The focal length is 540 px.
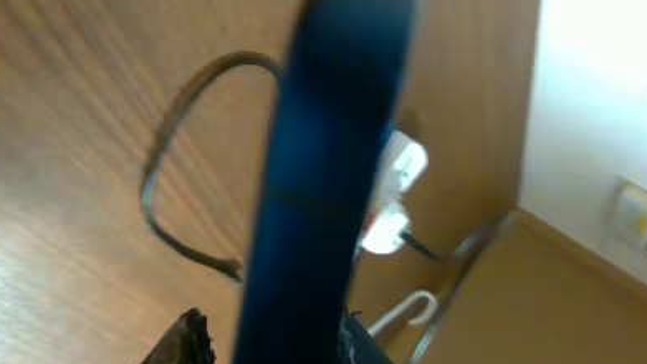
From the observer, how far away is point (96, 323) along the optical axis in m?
0.372

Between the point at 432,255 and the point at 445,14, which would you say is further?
the point at 432,255

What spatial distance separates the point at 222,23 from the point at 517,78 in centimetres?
45.2

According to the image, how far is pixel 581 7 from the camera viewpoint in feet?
1.816

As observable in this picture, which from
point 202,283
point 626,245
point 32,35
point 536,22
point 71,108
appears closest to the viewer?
point 32,35

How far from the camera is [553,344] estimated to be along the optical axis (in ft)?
2.830

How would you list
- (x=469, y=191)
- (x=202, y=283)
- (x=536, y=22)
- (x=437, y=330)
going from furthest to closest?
(x=437, y=330), (x=469, y=191), (x=536, y=22), (x=202, y=283)

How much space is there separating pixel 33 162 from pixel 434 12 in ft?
1.097

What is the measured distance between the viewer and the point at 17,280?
0.993 ft

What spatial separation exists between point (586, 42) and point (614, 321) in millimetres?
484

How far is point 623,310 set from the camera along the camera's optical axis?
2.868 ft

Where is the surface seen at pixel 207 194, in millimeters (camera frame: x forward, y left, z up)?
(379, 83, -9)

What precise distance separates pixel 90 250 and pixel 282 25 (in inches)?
7.40

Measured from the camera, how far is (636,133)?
0.639m

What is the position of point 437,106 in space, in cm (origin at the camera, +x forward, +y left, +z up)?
(55.1, -11.4, 7.6)

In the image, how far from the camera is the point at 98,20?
0.249 meters

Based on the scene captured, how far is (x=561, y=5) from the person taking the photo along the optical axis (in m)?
0.570

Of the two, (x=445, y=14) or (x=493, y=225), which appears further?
(x=493, y=225)

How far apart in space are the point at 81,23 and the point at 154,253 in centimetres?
18.2

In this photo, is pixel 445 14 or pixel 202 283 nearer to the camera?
pixel 202 283

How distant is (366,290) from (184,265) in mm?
335

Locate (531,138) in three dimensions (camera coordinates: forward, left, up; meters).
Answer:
(0.796, -0.296, 0.064)

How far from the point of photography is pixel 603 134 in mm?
682
